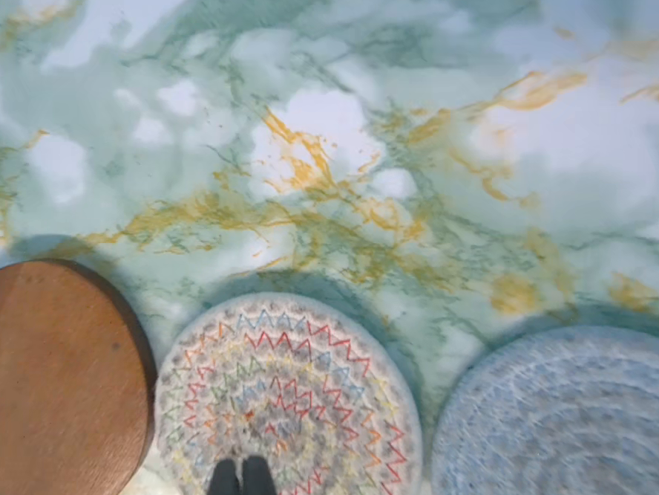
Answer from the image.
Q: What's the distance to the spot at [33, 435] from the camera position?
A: About 209 millimeters
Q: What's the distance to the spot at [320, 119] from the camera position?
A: About 192 millimeters
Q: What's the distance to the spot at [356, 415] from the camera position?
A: About 198 millimeters
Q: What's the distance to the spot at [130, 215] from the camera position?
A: About 202 millimeters
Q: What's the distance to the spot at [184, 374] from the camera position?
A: About 202 millimeters
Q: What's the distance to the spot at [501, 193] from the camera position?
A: About 191 millimeters
